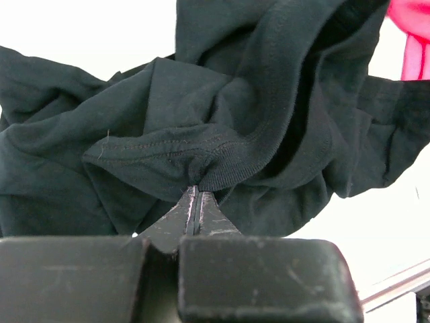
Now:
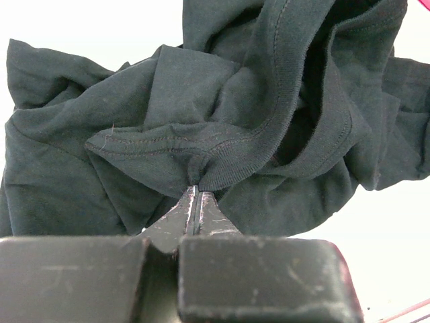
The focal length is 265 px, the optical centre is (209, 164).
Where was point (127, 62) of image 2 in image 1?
[119, 72]
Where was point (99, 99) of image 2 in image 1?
[94, 115]
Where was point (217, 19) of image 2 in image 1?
[211, 38]
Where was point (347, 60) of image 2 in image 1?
[328, 82]
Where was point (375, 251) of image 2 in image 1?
[345, 253]
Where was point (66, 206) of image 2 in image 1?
[58, 217]
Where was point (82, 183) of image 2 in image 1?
[75, 195]
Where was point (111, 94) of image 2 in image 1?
[106, 110]
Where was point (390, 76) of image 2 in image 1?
[366, 94]
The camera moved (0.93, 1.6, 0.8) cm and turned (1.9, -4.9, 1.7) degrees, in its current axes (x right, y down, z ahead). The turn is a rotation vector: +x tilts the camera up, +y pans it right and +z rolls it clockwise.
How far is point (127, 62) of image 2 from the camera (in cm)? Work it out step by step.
Match in image 1: (119, 72)
Lens distortion: small
Corrected for the turn = (119, 72) rotated by (-1.9, 4.9, -1.7) degrees = (142, 86)
Disparity in y = 86 - 62 = 24 px
Pixels from centre = 86 - 164 = -78 px
Depth = (focal length * move down - pixels from centre * move ahead) / disparity = (265 * 1.6 - (-78) * 0.8) / 24 = (424 - (-62.4)) / 24 = 486.4 / 24 = 20.3 cm
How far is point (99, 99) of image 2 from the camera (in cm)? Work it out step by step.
Match in image 1: (94, 115)
Lens distortion: small
Corrected for the turn = (94, 115) rotated by (-1.9, 4.9, -1.7) degrees = (119, 128)
Disparity in y = 128 - 99 = 29 px
Pixels from centre = 128 - 164 = -36 px
Depth = (focal length * move down - pixels from centre * move ahead) / disparity = (265 * 1.6 - (-36) * 0.8) / 29 = (424 - (-28.8)) / 29 = 452.8 / 29 = 15.6 cm
